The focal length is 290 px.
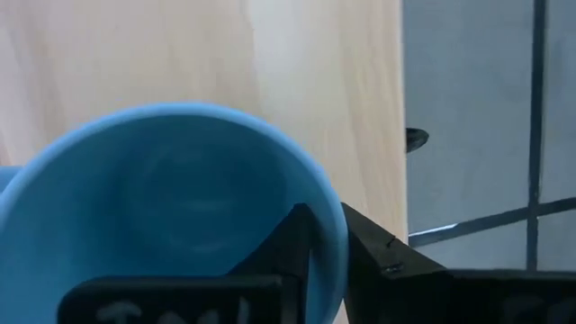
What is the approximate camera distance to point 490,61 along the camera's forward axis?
53.02 inches

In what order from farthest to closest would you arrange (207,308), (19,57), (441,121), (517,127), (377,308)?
(517,127) → (441,121) → (19,57) → (377,308) → (207,308)

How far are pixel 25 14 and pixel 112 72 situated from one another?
0.04m

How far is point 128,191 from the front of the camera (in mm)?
126

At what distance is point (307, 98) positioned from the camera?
0.16 m

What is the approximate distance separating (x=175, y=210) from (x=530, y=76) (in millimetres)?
1829

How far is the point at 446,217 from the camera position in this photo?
1431 mm

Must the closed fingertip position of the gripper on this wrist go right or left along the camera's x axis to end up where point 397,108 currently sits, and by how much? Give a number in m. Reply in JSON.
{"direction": "right", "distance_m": 0.054}

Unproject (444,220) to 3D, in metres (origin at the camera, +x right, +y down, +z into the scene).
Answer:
(0.760, 0.280, 1.430)

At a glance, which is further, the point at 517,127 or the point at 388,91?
the point at 517,127

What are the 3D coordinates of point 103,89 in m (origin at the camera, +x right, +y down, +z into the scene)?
(-0.089, -0.036, 0.139)

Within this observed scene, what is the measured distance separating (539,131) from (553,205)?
443mm

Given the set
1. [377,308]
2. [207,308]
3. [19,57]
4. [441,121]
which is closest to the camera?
[207,308]

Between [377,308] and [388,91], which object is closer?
[377,308]

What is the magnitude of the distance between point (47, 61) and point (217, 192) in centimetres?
9.8

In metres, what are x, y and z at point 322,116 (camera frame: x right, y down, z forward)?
(0.019, -0.027, 0.167)

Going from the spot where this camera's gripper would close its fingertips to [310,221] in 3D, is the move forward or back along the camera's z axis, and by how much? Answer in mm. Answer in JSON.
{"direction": "back", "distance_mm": 17}

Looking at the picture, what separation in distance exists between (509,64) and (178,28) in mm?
1700

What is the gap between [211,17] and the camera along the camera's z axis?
0.14 metres

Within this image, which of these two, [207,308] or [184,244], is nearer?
[207,308]

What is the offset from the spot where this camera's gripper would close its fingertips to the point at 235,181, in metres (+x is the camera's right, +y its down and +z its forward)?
(-0.036, -0.010, 0.027)

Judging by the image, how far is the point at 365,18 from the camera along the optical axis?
163 mm

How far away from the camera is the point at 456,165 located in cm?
139.5

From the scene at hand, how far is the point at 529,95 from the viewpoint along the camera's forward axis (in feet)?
4.70

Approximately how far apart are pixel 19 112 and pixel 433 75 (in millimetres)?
1431

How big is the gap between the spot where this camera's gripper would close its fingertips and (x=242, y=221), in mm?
48

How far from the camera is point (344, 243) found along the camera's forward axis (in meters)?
0.08
